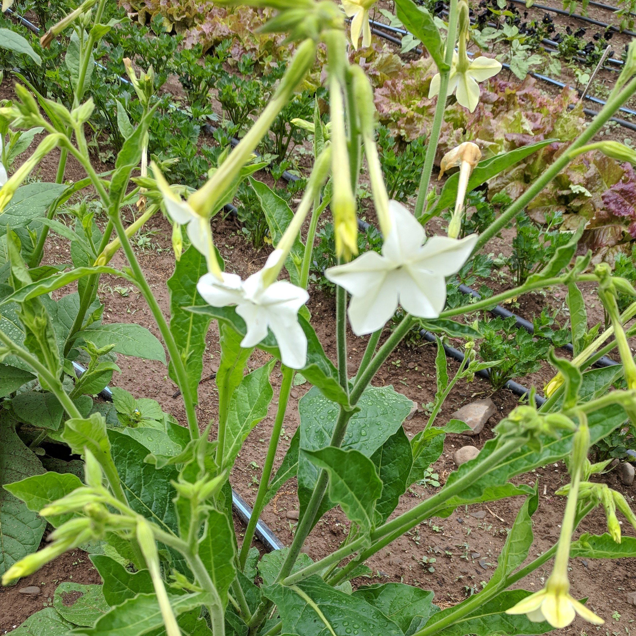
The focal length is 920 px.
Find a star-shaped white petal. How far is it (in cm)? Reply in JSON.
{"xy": [400, 273], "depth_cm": 34.1}
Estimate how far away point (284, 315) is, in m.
0.358
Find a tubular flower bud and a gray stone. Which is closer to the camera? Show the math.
Tubular flower bud: at (557, 580), depth ≈ 37.4 cm
Gray stone: at (476, 415), depth ≈ 92.7 cm
Compare the depths: 37.4 < 92.7
Closer: tubular flower bud
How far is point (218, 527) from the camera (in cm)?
40.2
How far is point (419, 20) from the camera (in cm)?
43.2
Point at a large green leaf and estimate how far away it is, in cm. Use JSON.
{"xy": [525, 460], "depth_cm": 43.6}
